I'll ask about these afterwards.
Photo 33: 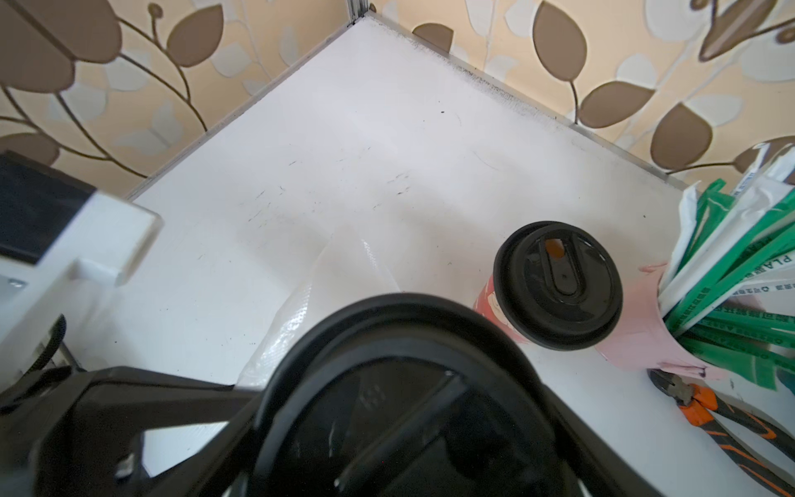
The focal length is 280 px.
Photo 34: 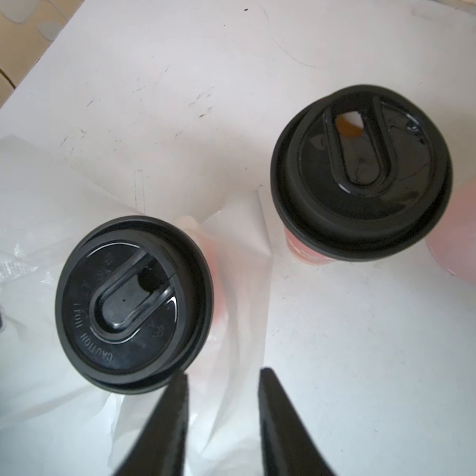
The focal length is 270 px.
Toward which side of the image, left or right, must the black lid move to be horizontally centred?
right
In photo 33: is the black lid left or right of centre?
right
